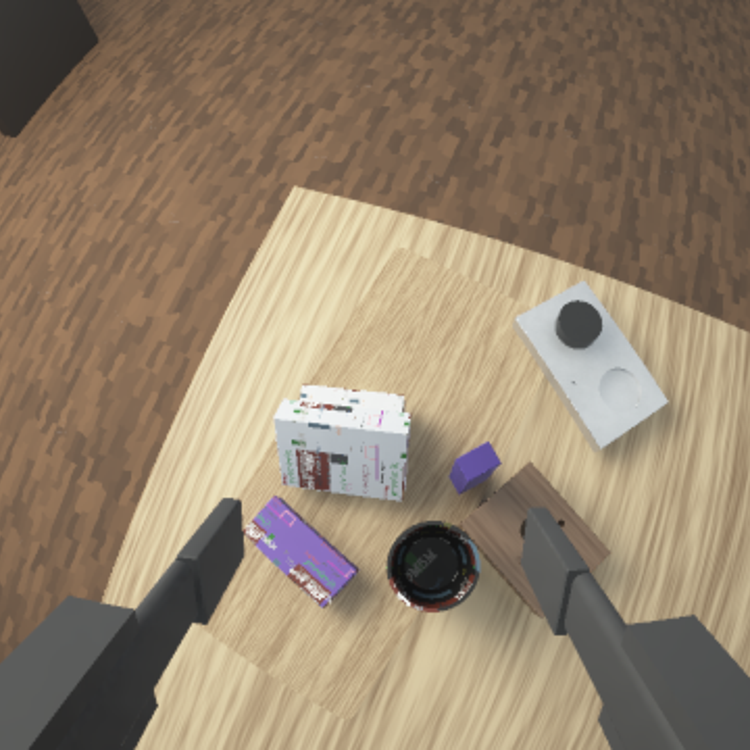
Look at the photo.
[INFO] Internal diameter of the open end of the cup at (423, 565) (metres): 0.070
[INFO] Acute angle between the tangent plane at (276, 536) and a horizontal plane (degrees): 0
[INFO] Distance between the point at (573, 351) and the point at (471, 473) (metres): 0.202
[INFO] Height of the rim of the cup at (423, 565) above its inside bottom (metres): 0.082
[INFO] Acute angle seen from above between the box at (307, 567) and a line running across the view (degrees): 41
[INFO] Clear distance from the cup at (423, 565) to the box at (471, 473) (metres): 0.035
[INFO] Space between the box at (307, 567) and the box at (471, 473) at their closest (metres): 0.122
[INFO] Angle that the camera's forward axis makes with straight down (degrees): 20
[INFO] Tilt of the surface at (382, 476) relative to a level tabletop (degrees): 51
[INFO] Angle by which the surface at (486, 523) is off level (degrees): 0
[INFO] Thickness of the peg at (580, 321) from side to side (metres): 0.048
